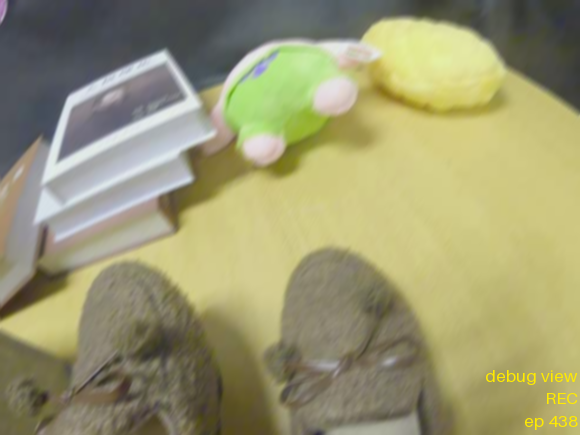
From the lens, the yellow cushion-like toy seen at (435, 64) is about 38.3 cm away.
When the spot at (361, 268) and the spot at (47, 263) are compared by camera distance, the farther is the spot at (47, 263).
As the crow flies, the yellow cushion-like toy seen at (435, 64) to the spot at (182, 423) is 44.4 cm.
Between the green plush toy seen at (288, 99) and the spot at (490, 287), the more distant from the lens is the green plush toy seen at (288, 99).
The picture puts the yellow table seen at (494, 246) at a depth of 29.4 cm.
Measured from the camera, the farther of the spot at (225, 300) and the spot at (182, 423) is the spot at (225, 300).
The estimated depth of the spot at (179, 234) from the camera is 37.0 cm.
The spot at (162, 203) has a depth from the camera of 36.3 cm.
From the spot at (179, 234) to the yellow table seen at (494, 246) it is 29.1 cm.
